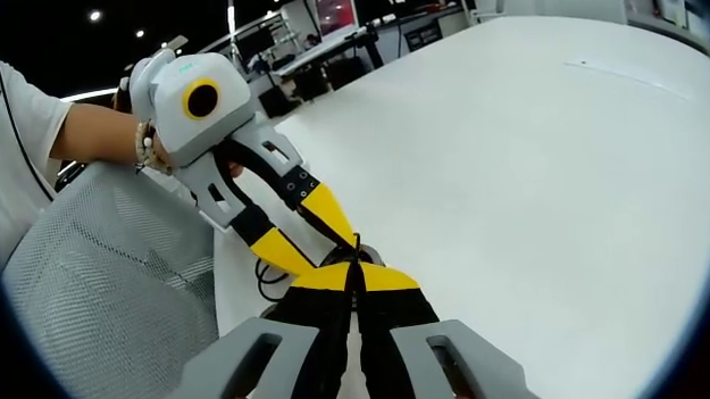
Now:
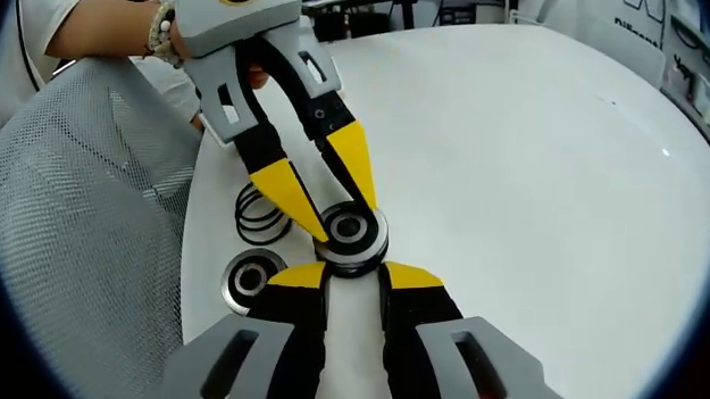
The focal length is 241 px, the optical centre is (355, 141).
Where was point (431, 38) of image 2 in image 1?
[399, 70]
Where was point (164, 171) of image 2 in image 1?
[184, 261]
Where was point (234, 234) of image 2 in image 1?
[259, 297]
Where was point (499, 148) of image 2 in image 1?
[479, 155]
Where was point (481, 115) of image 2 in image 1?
[456, 130]
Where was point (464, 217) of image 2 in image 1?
[457, 232]
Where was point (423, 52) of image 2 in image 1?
[394, 87]
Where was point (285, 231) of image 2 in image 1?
hidden
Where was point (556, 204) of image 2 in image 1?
[548, 187]
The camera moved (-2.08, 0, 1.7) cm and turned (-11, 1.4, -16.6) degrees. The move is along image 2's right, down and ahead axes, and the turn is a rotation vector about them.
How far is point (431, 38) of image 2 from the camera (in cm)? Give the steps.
Same point in image 1: (399, 70)
Lens distortion: too large to triangulate
Depth by eye ≈ 45.2 cm
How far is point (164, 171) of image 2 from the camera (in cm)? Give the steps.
Same point in image 1: (184, 261)
Lens distortion: too large to triangulate
Depth by eye ≈ 19.1 cm
